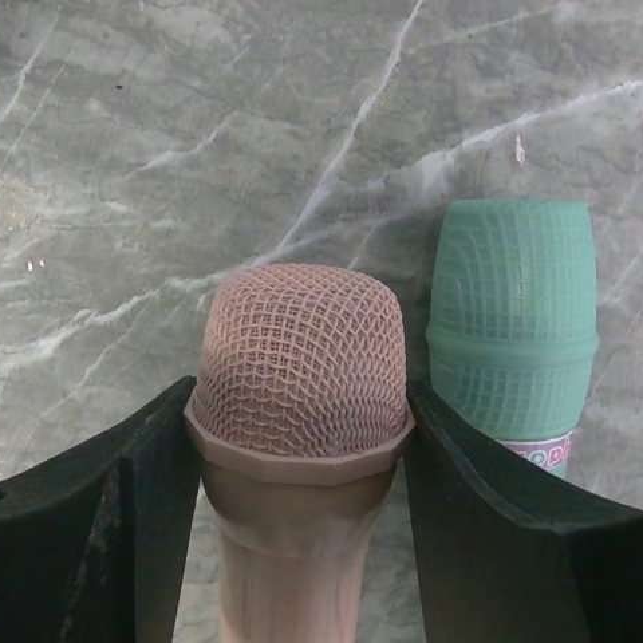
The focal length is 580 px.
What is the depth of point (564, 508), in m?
0.069
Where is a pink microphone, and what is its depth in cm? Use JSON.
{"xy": [300, 421], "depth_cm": 11.4}
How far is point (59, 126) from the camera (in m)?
0.145
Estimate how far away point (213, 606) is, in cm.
17.5
